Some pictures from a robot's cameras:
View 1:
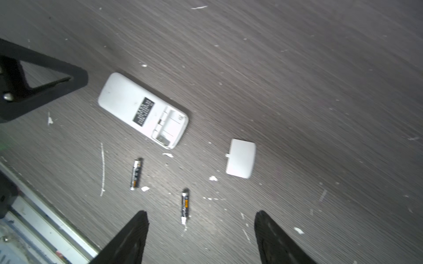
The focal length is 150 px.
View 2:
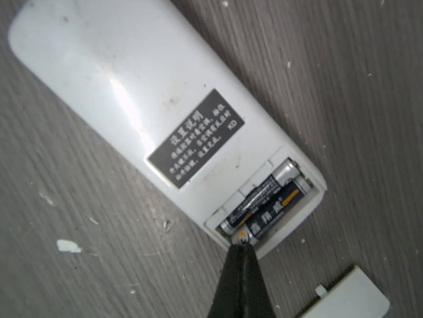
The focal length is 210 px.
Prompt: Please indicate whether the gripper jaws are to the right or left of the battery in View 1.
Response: right

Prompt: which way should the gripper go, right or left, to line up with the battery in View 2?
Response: right

